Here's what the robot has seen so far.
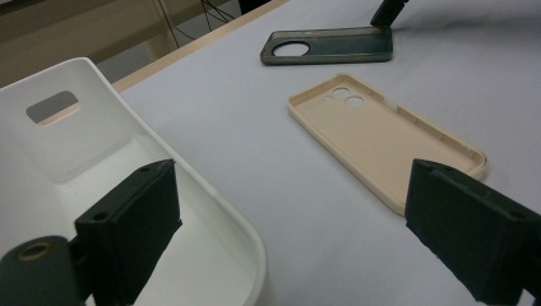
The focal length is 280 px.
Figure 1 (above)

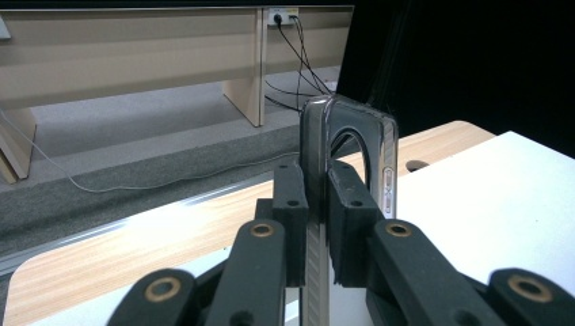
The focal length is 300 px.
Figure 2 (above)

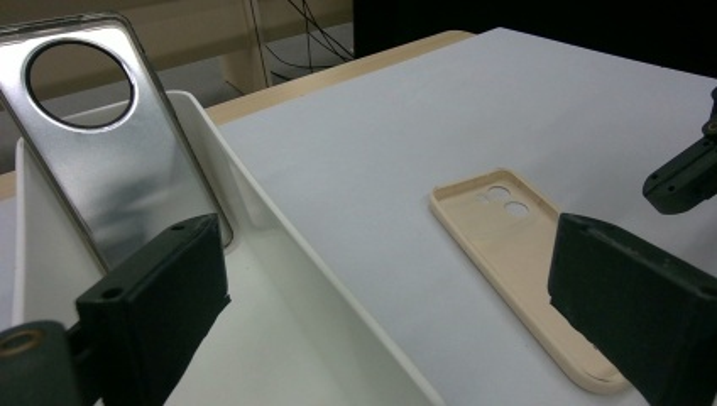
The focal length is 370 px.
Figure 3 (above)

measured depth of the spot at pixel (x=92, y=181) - 22.1 centimeters.
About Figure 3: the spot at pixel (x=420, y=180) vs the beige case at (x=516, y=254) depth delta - 6.8 centimeters.
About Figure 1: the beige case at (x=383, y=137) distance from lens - 24.4 centimeters.
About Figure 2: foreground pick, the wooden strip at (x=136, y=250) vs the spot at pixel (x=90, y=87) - The wooden strip at (x=136, y=250).
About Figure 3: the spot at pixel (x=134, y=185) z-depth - 23.3 centimeters.
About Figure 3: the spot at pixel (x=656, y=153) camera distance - 34.3 centimeters.
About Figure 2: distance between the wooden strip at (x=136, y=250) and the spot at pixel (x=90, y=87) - 125.0 centimeters.
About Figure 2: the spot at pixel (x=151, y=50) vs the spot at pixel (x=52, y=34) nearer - The spot at pixel (x=52, y=34).
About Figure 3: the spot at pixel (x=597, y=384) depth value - 18.6 centimeters.
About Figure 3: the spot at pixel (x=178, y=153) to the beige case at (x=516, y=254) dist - 24.3 centimeters.
